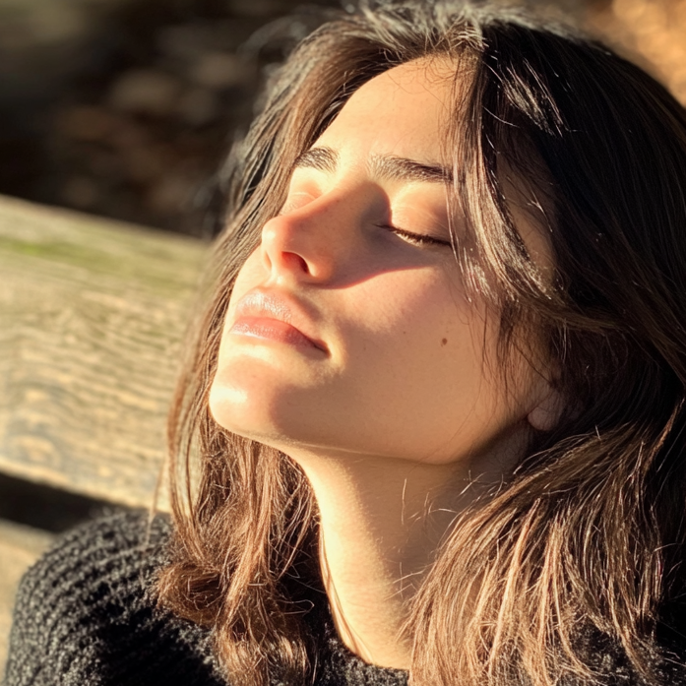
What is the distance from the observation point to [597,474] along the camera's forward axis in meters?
1.32

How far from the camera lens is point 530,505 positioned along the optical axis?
1345 millimetres

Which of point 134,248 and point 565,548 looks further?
point 134,248

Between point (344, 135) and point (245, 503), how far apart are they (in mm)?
507

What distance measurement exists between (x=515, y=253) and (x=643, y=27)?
4.64 m

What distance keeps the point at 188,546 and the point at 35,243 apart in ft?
1.93

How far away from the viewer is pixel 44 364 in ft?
5.88

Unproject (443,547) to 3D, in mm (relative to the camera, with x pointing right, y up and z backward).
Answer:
(119, -242, -1405)

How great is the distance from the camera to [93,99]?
5968 mm

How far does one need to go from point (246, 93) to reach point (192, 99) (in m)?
0.26

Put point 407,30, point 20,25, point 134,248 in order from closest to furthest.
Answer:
point 407,30, point 134,248, point 20,25

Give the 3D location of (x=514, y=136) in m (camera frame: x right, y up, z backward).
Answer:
(0.19, 0.23, -1.34)

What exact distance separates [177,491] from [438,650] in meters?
0.44

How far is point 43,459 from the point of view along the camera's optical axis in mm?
1812

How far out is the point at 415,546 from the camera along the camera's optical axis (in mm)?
1432

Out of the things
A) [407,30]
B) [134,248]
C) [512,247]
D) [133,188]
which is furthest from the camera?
[133,188]

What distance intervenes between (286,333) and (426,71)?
1.24ft

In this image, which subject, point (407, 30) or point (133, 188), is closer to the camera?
point (407, 30)

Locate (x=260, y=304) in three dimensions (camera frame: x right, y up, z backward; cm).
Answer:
(-9, 4, -133)

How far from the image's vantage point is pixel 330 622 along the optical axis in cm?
155

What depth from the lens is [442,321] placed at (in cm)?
131

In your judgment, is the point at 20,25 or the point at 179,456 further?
the point at 20,25

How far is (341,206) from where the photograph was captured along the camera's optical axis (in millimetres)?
1356
